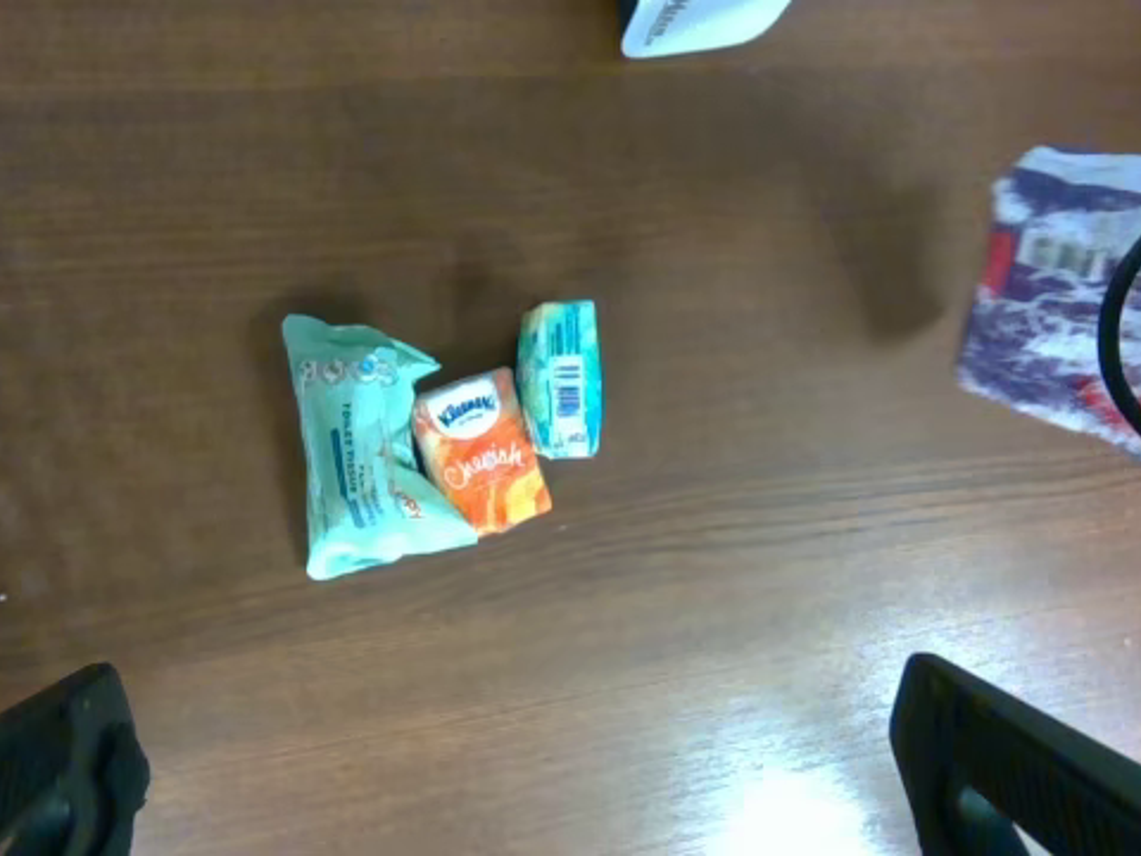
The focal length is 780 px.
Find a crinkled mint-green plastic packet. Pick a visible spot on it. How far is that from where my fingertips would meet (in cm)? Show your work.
Where the fingertips would meet: pixel (510, 702), depth ≈ 9.5 cm
Crinkled mint-green plastic packet: pixel (381, 514), depth ≈ 35.5 cm
Ahead = object depth - fingertip depth = 35.5 - 9.5 = 26.0 cm
Right of the fingertips ≈ -6.2 cm
Down from the fingertips ≈ 0.5 cm
Total distance = sqrt(ahead^2 + right^2 + down^2) = sqrt(26.0^2 + (-6.2)^2 + 0.5^2) = 26.7 cm
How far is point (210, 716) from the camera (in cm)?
38.2
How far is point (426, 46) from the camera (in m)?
0.396
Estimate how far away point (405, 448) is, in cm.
37.2
